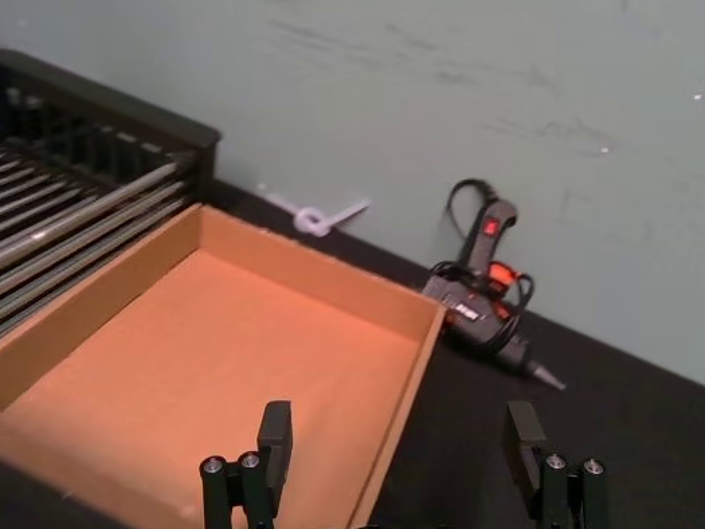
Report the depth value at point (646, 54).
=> About 0.317 meters.
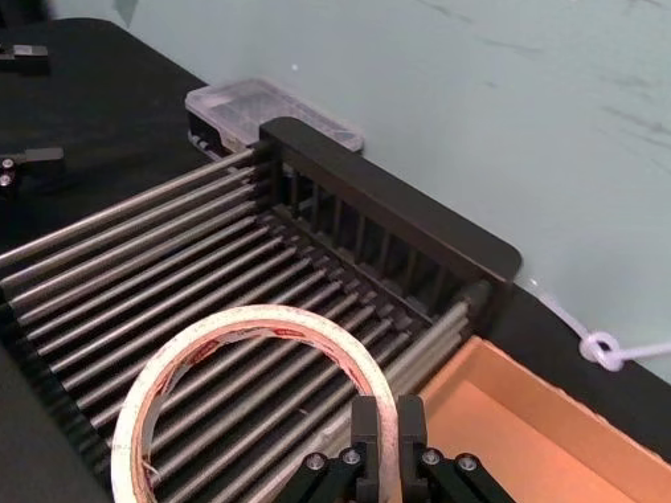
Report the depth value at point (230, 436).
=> About 0.297 meters.
